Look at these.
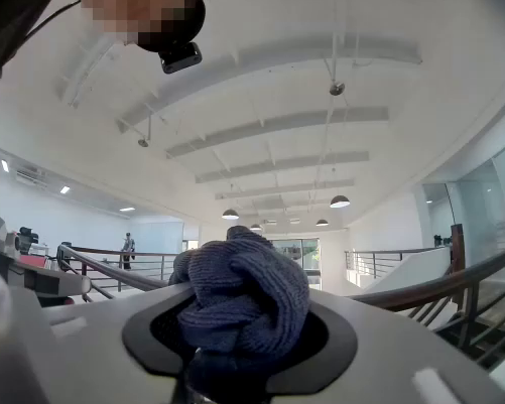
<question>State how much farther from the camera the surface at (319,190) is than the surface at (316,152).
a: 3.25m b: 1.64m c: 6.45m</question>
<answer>b: 1.64m</answer>
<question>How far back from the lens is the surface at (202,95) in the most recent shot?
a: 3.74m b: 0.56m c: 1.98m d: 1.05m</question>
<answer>c: 1.98m</answer>
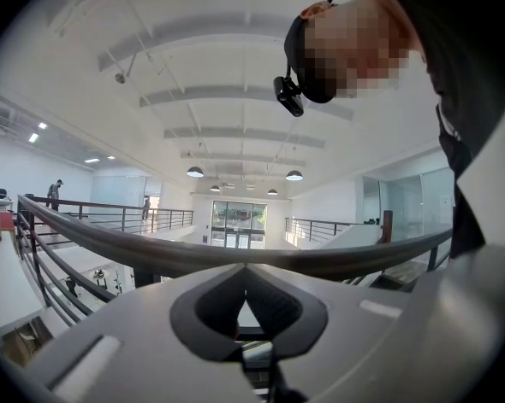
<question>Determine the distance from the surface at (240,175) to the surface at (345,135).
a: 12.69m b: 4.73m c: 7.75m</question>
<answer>b: 4.73m</answer>
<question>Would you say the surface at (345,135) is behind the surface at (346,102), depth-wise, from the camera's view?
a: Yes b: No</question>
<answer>a: Yes</answer>
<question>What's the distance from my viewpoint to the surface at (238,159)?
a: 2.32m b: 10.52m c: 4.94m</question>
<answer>c: 4.94m</answer>
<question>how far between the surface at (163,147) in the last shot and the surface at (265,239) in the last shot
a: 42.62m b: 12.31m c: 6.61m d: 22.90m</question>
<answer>c: 6.61m</answer>
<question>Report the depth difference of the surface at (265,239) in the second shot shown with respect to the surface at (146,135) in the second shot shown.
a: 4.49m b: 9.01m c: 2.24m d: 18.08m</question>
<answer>a: 4.49m</answer>
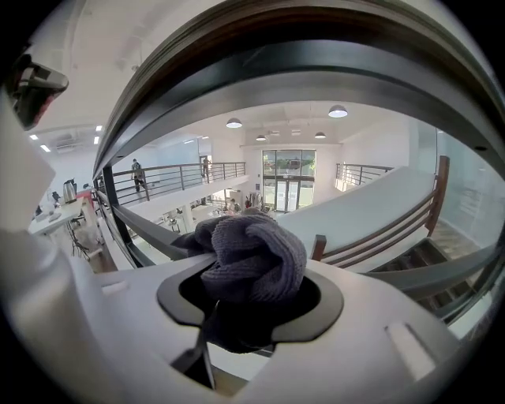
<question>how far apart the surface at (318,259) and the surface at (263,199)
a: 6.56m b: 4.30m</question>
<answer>a: 6.56m</answer>
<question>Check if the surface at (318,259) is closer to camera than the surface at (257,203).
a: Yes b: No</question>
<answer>a: Yes</answer>
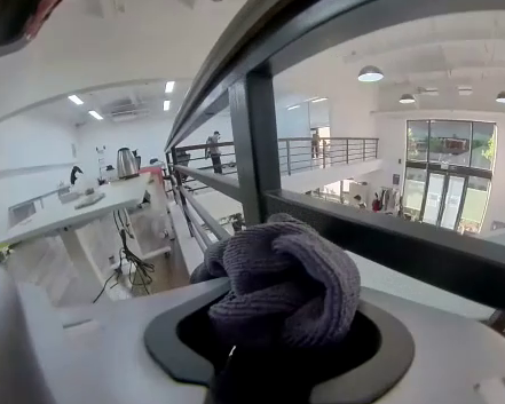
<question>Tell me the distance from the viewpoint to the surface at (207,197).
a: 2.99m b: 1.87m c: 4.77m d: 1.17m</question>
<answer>a: 2.99m</answer>
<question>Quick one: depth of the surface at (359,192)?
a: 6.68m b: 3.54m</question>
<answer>a: 6.68m</answer>
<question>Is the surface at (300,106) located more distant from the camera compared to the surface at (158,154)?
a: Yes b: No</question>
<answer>b: No</answer>
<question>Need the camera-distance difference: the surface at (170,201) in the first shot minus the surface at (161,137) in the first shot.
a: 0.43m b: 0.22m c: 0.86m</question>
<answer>c: 0.86m</answer>
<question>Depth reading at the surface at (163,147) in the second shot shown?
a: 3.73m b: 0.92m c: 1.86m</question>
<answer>a: 3.73m</answer>
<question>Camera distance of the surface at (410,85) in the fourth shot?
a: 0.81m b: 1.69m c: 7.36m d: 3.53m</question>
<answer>d: 3.53m</answer>
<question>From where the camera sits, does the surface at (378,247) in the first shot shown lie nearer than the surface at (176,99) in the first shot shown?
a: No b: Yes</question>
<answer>a: No</answer>
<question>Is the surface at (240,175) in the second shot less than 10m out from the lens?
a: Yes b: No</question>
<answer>a: Yes</answer>
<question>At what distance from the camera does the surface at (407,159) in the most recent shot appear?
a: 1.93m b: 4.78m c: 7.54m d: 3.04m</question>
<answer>b: 4.78m</answer>
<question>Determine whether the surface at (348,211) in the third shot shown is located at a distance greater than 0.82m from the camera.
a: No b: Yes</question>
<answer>b: Yes</answer>
